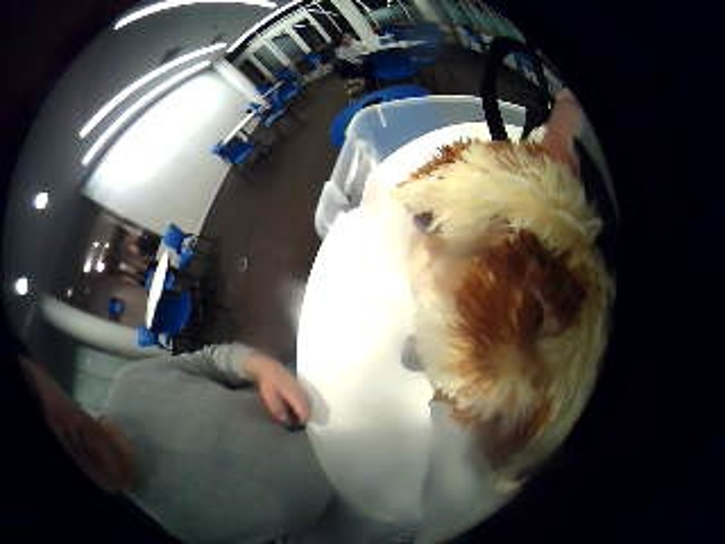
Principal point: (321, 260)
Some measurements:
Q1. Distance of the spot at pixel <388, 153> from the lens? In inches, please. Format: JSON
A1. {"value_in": 12.6}

